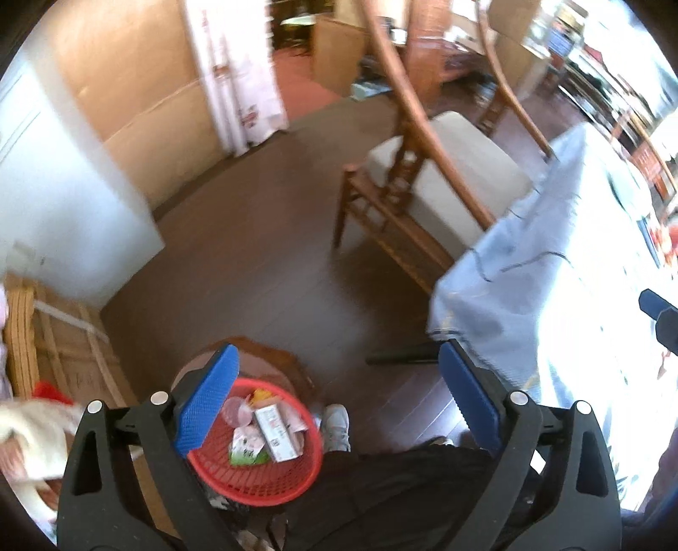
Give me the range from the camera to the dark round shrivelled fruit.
I don't see any dark round shrivelled fruit in this image.
